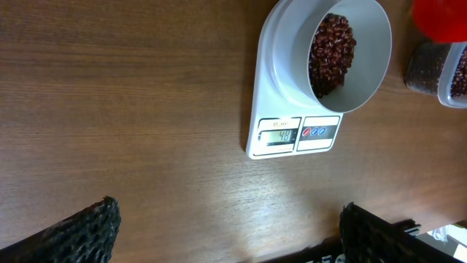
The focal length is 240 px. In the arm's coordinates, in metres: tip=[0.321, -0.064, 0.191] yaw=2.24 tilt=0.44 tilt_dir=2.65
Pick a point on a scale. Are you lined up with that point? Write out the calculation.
Scale: pixel (294, 126)
Spot straight below the gripper: (164, 114)
Gap right in the image ≈ 0.171 m
Gap up in the image ≈ -0.027 m
Image right, in the arm's axes = (cos(yaw), sin(yaw)) = (cos(2.24), sin(2.24)) = (-0.620, 0.784)
Image up, in the arm's axes = (-sin(yaw), cos(yaw)) = (-0.784, -0.620)
Move = gap right · image right + gap up · image up = 0.171 · (-0.620, 0.784) + (-0.027) · (-0.784, -0.620) = (-0.085, 0.151) m
Target = tip + move = (0.321, -0.064) + (-0.085, 0.151) = (0.236, 0.087) m
Length of the move = √((-0.085)² + 0.151²) = 0.173 m
Lined up (within 0.02 m)? 0.173 ≥ 0.02, so no
